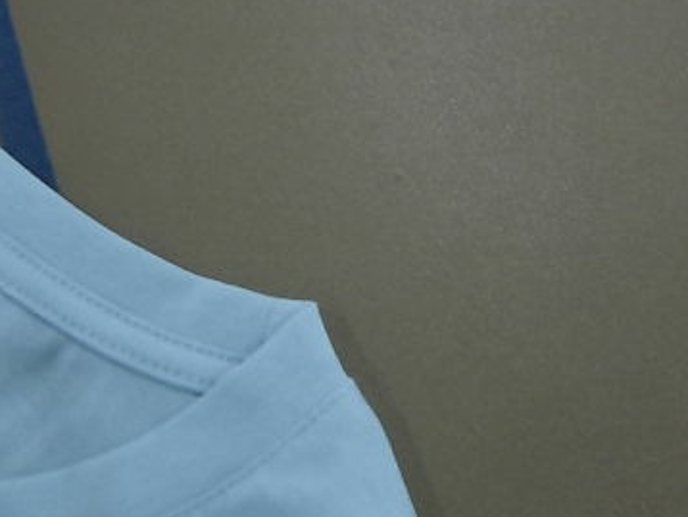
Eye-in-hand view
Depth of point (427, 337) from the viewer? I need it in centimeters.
Somewhere near 18.7 cm.

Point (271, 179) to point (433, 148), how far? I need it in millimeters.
roughly 38 mm

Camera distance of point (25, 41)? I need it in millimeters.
That's 230 mm.

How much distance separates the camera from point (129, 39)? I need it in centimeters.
22.7 cm or so.

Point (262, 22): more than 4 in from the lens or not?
Yes.

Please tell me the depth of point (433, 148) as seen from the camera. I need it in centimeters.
Roughly 20.6 cm.

